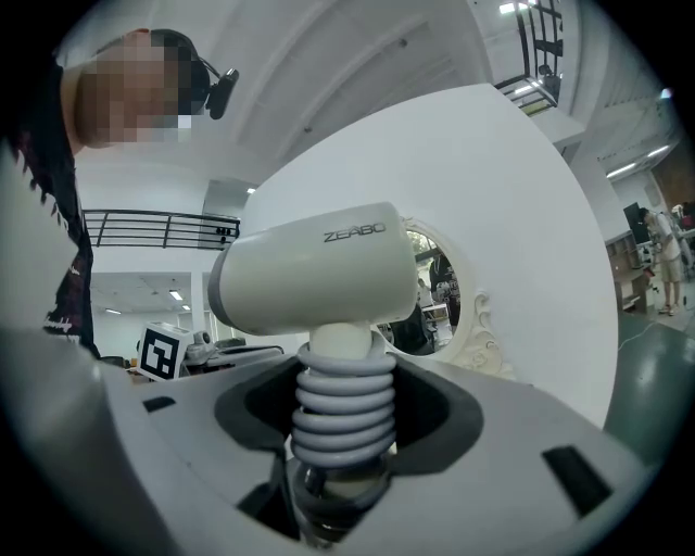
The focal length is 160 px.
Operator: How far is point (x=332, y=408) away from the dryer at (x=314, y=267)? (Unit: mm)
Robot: 64
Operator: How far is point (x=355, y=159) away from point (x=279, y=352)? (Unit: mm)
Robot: 1045
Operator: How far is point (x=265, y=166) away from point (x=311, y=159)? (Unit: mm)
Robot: 4075
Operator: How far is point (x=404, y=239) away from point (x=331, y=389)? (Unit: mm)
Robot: 75
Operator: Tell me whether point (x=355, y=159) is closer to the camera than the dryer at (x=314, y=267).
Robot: no
